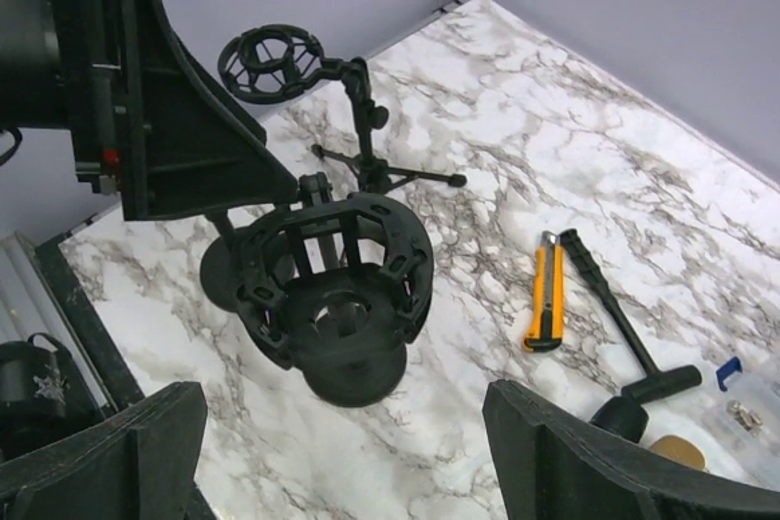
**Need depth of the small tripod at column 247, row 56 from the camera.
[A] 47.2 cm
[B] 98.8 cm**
A

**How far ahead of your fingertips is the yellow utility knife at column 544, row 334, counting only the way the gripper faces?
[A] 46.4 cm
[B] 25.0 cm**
B

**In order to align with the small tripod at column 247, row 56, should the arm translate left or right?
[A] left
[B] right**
A

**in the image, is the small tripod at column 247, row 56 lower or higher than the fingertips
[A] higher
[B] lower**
A

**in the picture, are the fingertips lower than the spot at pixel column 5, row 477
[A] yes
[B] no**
B

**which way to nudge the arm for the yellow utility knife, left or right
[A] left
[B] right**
B

